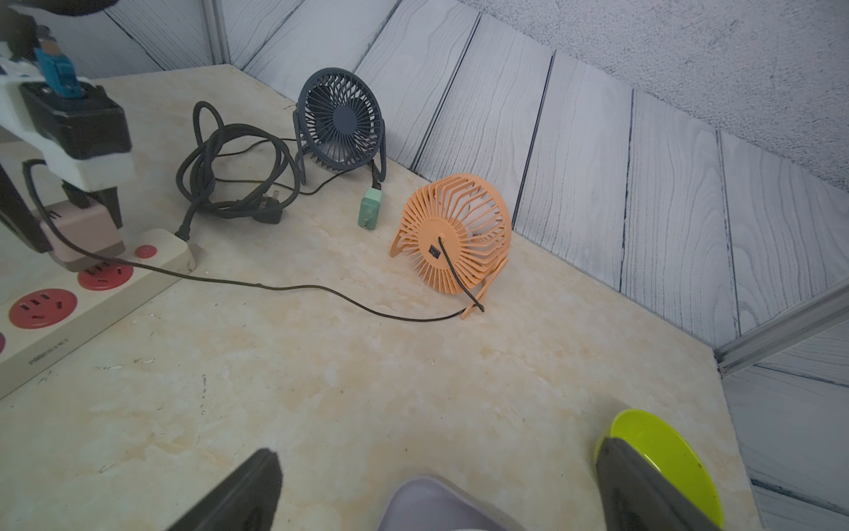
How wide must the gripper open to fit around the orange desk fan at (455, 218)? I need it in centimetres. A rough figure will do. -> 14
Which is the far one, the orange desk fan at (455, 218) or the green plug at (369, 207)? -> green plug
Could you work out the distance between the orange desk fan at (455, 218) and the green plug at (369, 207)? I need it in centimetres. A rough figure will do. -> 14
